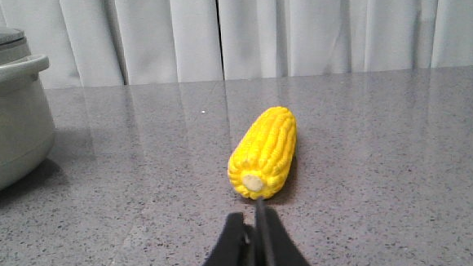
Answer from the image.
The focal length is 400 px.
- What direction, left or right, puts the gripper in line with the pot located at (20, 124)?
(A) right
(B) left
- (B)
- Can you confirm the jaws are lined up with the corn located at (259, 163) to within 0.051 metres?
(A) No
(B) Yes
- (A)
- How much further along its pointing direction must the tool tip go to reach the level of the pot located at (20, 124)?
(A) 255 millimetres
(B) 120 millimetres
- (A)
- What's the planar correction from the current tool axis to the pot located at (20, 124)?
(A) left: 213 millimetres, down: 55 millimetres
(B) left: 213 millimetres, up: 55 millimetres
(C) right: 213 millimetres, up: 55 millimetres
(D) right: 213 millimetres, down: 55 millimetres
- (A)
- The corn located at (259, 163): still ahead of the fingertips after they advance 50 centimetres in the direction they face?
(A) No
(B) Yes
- (A)
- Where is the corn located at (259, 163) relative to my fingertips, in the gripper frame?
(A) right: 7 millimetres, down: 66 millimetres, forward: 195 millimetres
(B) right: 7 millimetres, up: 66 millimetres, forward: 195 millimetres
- (A)
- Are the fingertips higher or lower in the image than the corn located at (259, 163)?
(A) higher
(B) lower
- (B)
